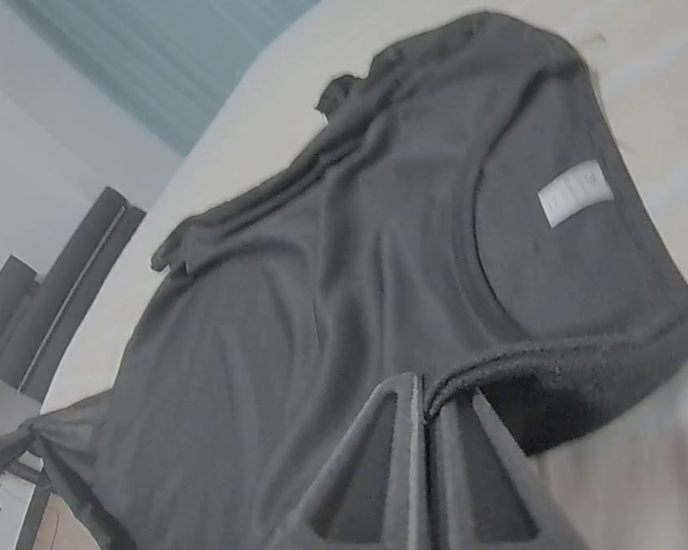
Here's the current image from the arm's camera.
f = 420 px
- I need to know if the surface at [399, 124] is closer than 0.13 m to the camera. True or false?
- false
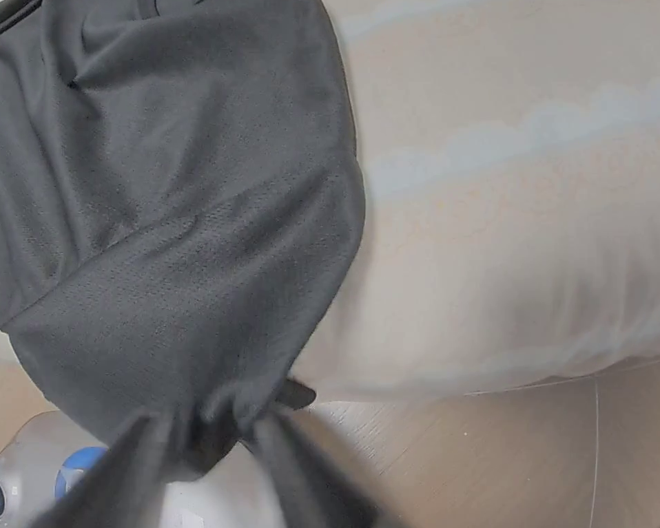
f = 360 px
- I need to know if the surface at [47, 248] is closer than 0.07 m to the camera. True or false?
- false
